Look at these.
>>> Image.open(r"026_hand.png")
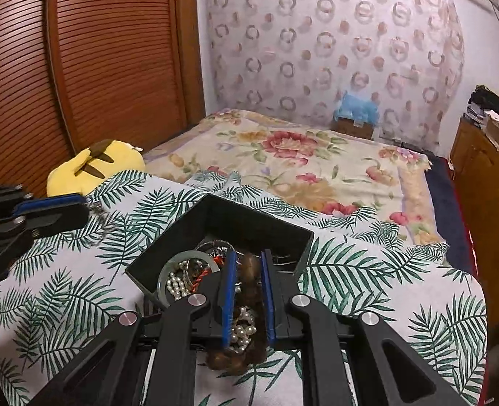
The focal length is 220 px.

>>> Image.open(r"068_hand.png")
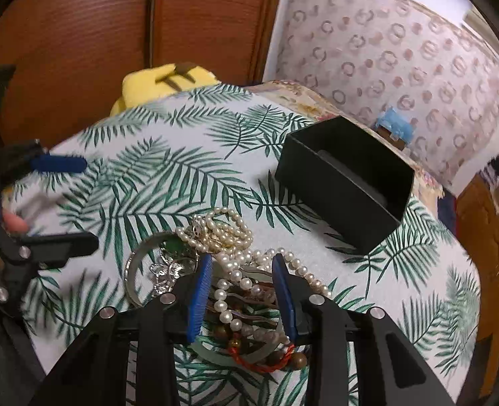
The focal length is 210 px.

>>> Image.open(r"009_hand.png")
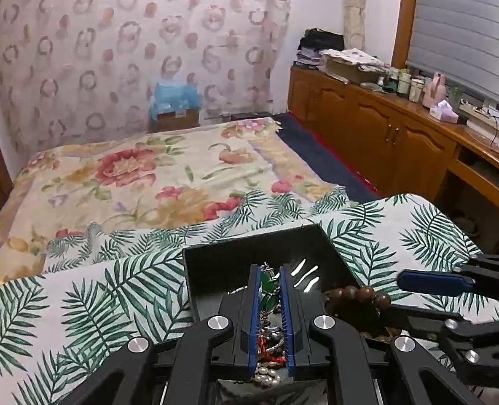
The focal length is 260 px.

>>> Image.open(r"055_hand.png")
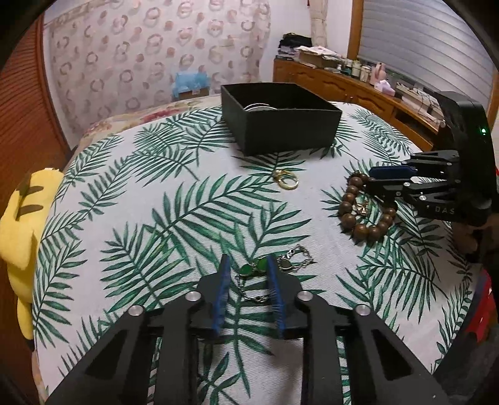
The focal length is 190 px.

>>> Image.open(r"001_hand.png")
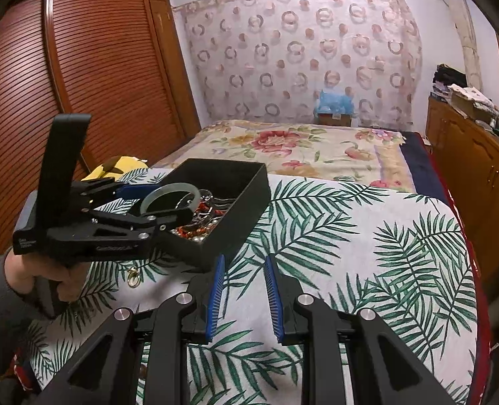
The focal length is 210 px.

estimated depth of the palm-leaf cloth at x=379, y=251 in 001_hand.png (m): 0.178
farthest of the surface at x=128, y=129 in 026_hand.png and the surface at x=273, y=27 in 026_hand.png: surface at x=273, y=27 in 026_hand.png
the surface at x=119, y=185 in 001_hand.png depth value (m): 0.199
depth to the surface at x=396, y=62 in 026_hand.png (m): 1.242
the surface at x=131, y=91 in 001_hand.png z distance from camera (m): 0.892
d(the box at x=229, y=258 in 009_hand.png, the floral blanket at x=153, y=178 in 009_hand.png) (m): 0.787
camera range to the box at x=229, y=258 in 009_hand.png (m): 0.224
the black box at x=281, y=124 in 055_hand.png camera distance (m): 0.190
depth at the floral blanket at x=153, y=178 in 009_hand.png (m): 0.919
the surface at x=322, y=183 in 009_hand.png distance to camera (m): 0.923
